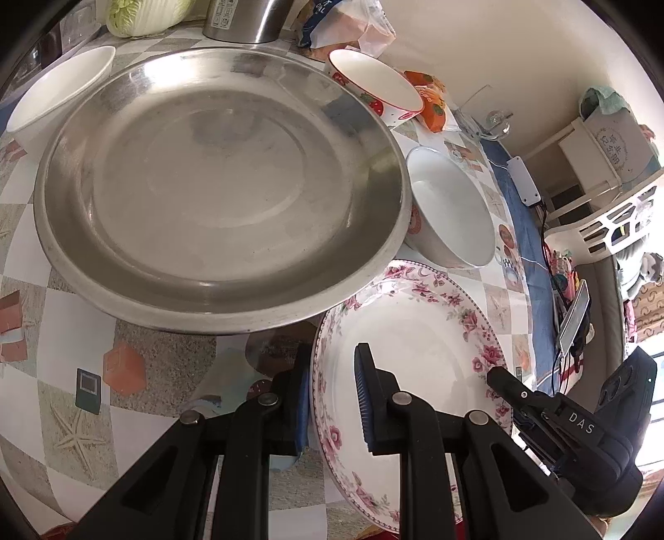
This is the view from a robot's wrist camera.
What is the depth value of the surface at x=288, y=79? 161 millimeters
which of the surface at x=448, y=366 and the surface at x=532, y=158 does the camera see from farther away the surface at x=532, y=158
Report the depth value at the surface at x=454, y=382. 187 millimeters
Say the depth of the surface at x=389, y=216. 141 millimeters
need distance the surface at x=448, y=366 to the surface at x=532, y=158 731 millimeters
